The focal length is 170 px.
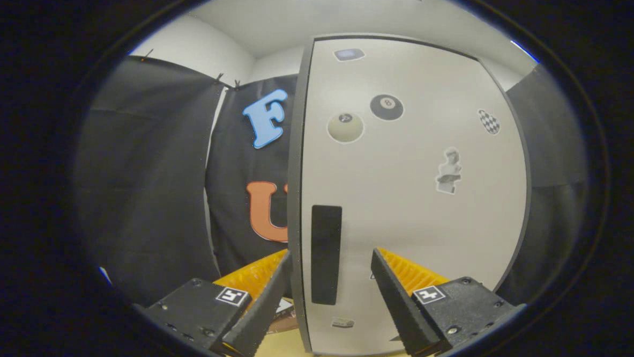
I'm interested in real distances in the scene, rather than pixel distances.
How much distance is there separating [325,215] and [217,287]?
0.186m

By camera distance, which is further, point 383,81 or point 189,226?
point 189,226

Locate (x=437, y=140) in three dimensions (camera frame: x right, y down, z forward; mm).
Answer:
(177, -67, 204)

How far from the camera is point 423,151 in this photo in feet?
0.687

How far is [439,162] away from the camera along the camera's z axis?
0.202 metres

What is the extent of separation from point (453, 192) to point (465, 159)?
0.065m

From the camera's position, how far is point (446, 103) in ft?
0.657

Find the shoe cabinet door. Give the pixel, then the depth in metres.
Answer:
(407, 213), 0.208 metres

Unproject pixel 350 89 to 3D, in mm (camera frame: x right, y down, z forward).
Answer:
(53, -169, 245)

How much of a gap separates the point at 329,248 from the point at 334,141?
177mm

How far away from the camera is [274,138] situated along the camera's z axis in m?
0.918

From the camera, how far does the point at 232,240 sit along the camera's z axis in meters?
0.909

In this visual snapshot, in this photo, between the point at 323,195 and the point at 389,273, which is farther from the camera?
the point at 323,195

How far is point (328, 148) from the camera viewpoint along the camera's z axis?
246mm

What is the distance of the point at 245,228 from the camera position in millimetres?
903

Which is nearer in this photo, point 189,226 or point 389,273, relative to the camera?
point 389,273

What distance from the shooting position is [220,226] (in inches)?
36.70

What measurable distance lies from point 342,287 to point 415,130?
29.8 centimetres

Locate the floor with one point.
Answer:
[284, 353]
